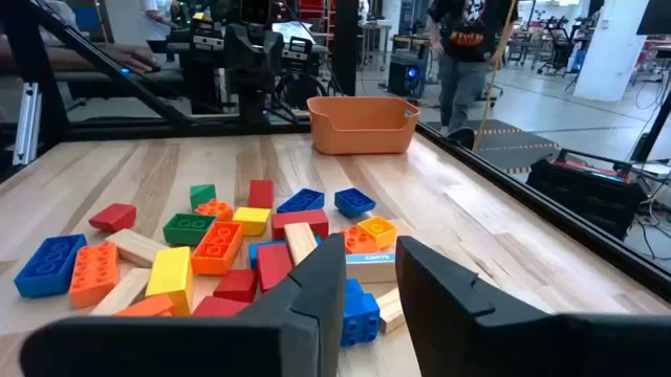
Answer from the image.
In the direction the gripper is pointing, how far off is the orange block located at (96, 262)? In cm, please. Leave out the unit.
16.8
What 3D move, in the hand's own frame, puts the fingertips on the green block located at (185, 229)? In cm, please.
left: 17.5, down: 10.7, forward: 22.3
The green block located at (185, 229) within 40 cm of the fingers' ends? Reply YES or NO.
YES
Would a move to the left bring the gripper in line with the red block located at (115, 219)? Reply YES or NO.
YES
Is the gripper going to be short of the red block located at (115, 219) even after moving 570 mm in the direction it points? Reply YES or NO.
NO
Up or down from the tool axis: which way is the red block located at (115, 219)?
down
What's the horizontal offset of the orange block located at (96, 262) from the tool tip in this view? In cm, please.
left: 23.4
